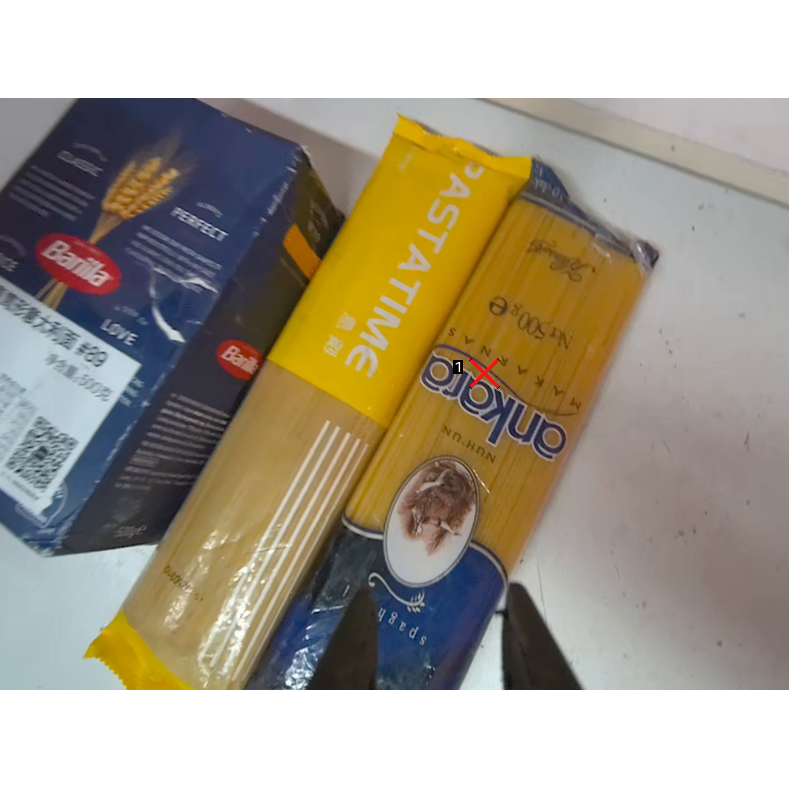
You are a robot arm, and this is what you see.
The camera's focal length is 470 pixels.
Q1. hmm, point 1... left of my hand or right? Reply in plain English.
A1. My answer: right.

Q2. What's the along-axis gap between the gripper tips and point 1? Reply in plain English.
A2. I'd say 14.0cm.

